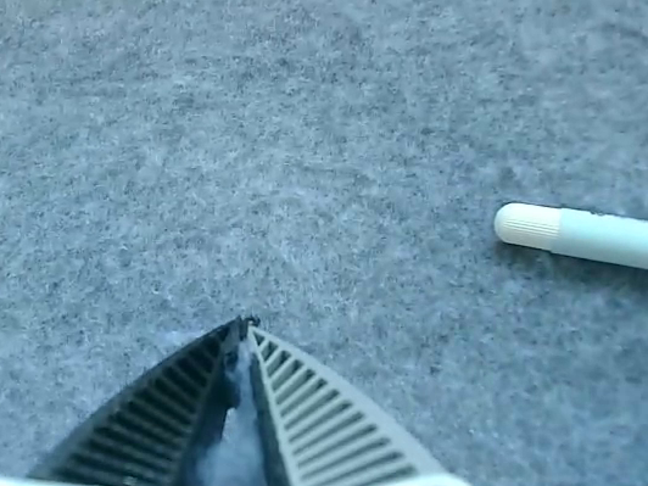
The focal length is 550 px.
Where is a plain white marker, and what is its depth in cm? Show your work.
Location: (576, 234)
Endpoints: (569, 256), (576, 210)
Apparent size = sqrt((576 - 569)^2 + (256 - 210)^2) = 47 px
Actual size ≈ 1.3 cm
Distance = focal length * actual size / apparent size = 550 * 1.3 / 47 = 15.2 cm
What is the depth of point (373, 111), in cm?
18.0
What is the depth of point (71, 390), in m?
0.169
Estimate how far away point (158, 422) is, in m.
0.096
